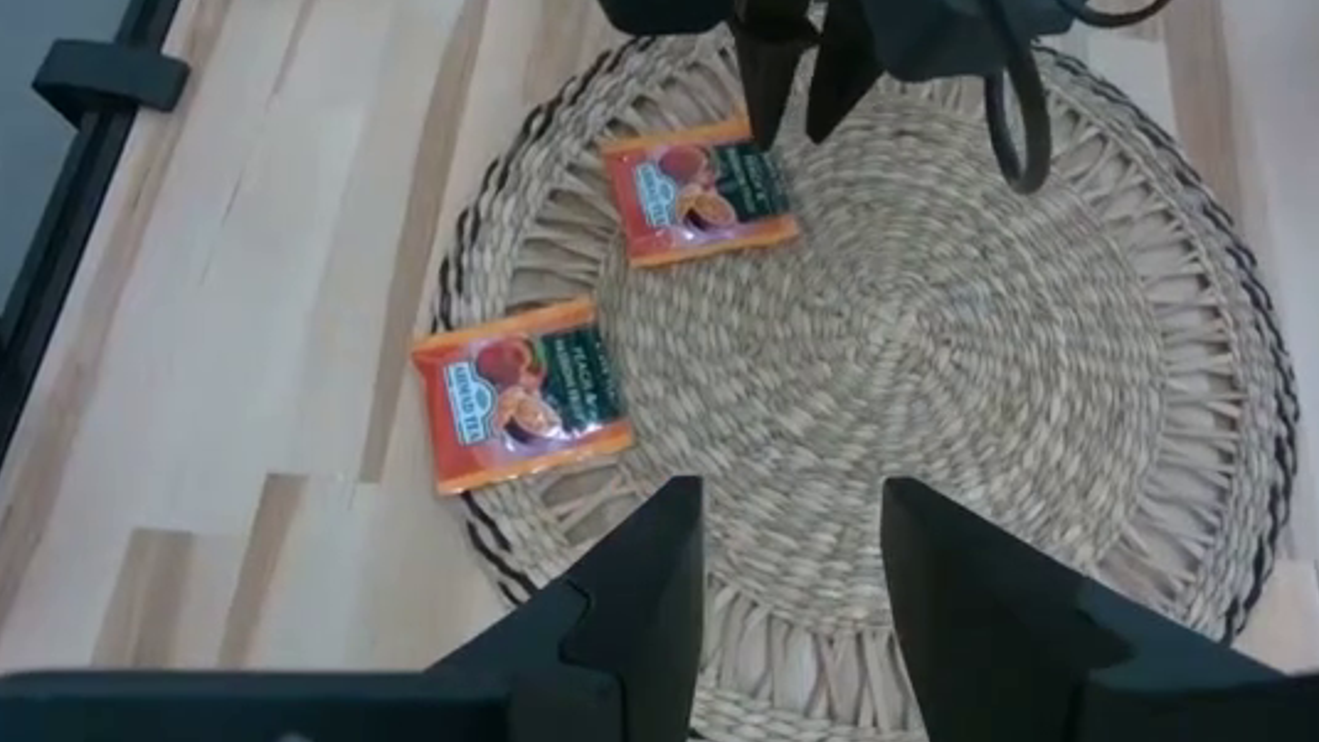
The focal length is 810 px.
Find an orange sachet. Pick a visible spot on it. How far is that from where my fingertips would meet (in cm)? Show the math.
Where the fingertips would meet: pixel (796, 503), depth ≈ 10.9 cm
Orange sachet: pixel (521, 383), depth ≈ 31.7 cm
Forward = object depth - fingertip depth = 31.7 - 10.9 = 20.8 cm
Right of the fingertips ≈ -8.8 cm
Down from the fingertips ≈ -1.2 cm
Distance = sqrt(forward^2 + right^2 + down^2) = sqrt(20.8^2 + (-8.8)^2 + (-1.2)^2) = 22.6 cm
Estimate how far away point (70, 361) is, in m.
0.32
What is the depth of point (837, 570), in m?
0.31
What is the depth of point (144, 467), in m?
0.30
